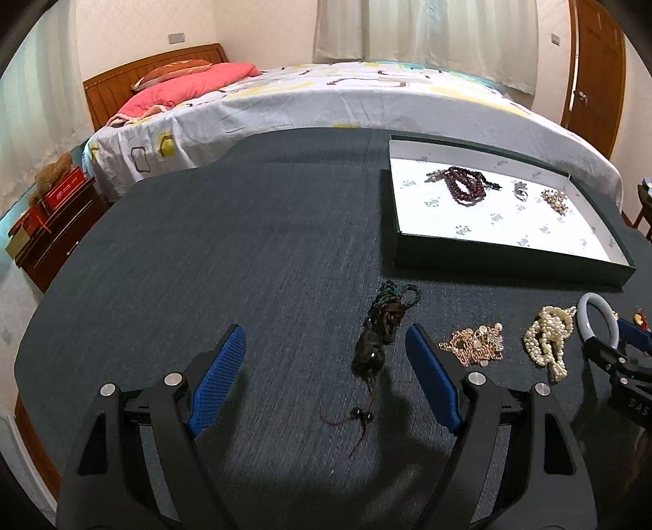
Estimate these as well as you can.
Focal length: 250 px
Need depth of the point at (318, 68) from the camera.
About 1061mm.

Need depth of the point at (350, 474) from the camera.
About 97mm.

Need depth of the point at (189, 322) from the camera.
About 167mm.

